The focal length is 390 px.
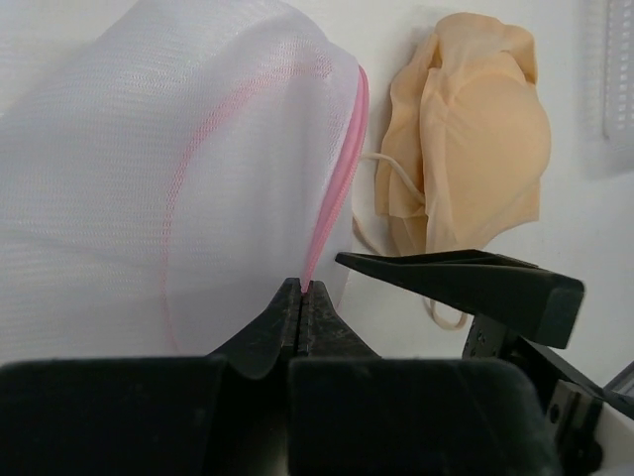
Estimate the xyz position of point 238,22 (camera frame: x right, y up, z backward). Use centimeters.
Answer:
(-3.9, 10.7, -18.6)

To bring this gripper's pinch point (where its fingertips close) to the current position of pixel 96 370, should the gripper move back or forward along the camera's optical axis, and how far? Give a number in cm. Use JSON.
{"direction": "back", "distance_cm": 11.6}

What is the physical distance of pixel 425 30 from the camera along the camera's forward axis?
0.28 m

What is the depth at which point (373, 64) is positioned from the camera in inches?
10.16

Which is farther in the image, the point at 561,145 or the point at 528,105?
the point at 561,145

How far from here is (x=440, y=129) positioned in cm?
24.5

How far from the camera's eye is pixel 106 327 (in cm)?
18.0

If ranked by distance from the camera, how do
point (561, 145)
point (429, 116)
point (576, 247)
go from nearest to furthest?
point (429, 116) → point (561, 145) → point (576, 247)

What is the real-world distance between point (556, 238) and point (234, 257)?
1.252ft

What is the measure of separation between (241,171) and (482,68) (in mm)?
178

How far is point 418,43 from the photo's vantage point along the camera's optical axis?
275 millimetres

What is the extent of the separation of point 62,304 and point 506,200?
0.914ft

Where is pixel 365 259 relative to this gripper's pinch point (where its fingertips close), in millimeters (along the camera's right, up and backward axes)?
(28, 9, -40)

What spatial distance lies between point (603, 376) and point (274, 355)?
0.67m

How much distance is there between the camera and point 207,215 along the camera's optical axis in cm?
19.1

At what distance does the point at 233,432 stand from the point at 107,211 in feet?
0.52

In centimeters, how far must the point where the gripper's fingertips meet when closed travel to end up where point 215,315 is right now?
7.2

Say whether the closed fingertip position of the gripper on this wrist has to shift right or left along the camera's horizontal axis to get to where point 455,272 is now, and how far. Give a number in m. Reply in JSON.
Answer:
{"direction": "right", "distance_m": 0.059}

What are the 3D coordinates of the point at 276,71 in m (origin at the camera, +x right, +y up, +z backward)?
(-0.021, 0.085, -0.192)

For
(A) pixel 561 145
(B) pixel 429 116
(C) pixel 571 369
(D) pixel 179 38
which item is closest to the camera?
(C) pixel 571 369

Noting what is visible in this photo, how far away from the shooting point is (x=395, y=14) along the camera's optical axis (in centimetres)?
26.1

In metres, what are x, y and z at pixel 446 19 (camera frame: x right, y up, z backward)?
(0.086, 0.152, -0.260)

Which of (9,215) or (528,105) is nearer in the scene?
(9,215)

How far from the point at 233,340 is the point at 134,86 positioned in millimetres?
137

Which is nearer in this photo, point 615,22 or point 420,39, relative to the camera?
point 420,39

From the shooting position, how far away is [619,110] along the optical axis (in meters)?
0.45

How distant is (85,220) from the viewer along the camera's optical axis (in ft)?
0.56
